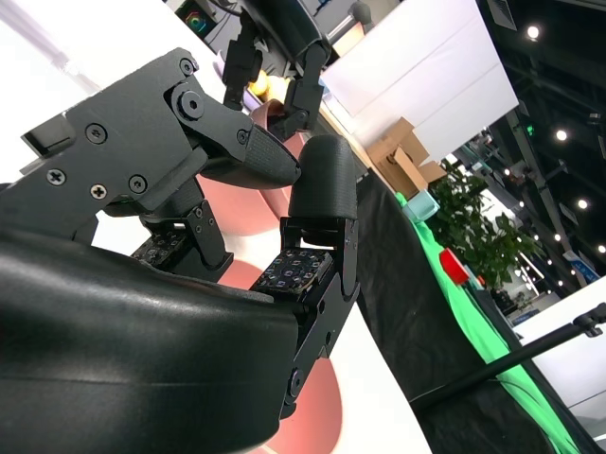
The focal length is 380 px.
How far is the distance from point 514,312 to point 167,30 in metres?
4.550

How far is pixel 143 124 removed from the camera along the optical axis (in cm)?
7.9

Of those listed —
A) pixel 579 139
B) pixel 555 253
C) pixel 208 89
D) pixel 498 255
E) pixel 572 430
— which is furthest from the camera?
pixel 555 253

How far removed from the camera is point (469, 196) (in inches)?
142.32

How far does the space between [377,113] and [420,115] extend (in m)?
0.282

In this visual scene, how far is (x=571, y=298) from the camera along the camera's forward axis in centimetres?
172.7

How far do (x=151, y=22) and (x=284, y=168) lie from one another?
27.46 inches

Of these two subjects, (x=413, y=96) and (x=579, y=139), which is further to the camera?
(x=579, y=139)

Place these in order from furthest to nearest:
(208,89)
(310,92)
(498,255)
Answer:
(498,255), (208,89), (310,92)

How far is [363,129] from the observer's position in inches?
87.42

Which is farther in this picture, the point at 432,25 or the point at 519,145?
the point at 519,145

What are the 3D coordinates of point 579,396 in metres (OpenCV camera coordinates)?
(1.177, 0.721, 1.589)

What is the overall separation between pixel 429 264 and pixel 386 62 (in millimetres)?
1487

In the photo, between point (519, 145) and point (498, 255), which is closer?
point (498, 255)

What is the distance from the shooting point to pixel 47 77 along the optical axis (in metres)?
0.309

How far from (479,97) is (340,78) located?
89.3 centimetres

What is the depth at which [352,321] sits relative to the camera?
1.790 ft

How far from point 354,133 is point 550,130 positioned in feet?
9.996

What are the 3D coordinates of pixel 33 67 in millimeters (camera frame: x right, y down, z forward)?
(-222, -132, 301)

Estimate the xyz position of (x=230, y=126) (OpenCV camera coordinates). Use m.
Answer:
(-0.020, -0.028, 0.100)

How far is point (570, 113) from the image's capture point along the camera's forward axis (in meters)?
3.680

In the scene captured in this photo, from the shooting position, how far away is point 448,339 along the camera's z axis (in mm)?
836

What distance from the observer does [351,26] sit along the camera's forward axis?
2.291m
